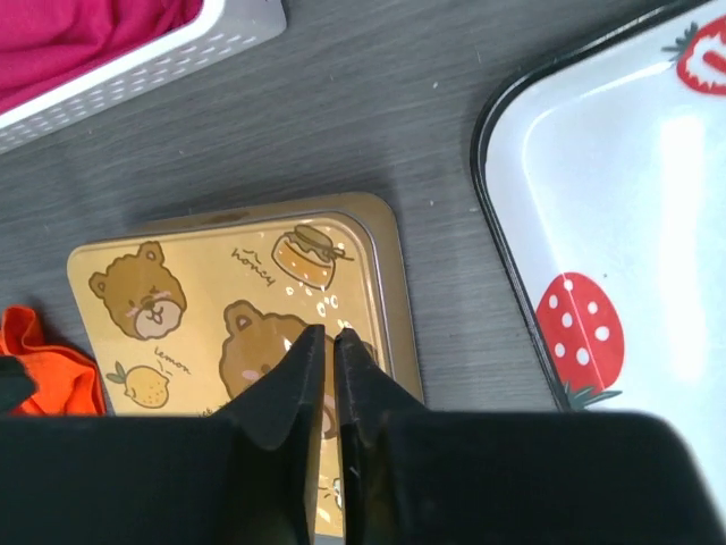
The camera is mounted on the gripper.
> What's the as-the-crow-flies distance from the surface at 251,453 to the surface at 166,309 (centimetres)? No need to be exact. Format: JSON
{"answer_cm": 24}
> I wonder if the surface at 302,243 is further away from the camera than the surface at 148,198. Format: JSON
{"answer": false}
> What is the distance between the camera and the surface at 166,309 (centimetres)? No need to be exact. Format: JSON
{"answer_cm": 26}
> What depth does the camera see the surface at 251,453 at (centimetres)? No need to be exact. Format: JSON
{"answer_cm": 4}
